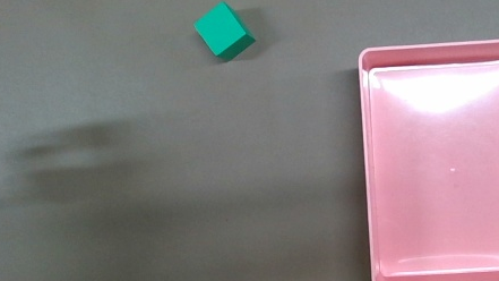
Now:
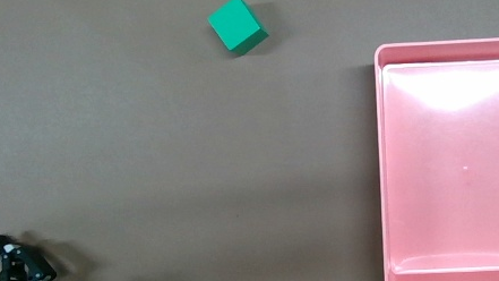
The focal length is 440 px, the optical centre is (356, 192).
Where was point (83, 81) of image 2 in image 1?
[71, 87]
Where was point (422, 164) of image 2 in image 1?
[410, 167]
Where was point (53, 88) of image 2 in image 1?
[42, 95]
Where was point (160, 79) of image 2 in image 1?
[148, 85]
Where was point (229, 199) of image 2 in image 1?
[218, 204]
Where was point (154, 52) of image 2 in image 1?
[142, 58]
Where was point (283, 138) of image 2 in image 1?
[271, 142]
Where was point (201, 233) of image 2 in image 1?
[191, 238]
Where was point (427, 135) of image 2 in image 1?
[414, 138]
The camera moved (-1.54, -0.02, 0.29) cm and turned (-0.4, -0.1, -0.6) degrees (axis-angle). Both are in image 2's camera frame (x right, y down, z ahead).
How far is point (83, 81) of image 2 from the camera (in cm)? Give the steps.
In image 1: (71, 87)
Lens distortion: small
Without the rotation = (71, 87) rotated by (0.4, 0.1, 0.6) degrees = (73, 81)
Disparity in x = 73 − 83 = -10 px
Pixels from centre = 73 − 356 = -283 px
Depth = (focal length × move right − pixels from centre × move ahead) ÷ disparity = (440 × (-1.54) − (-283) × 0.29) ÷ (-10) = (-677.6 − (-82.07)) ÷ (-10) = -595.53 ÷ (-10) = 59.6 cm
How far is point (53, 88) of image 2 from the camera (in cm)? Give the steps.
In image 1: (42, 95)
Lens distortion: small
Without the rotation = (42, 95) rotated by (0.4, 0.1, 0.6) degrees = (44, 89)
Disparity in x = 44 − 53 = -9 px, too small to triangulate
Depth by eye ≈ 61.1 cm
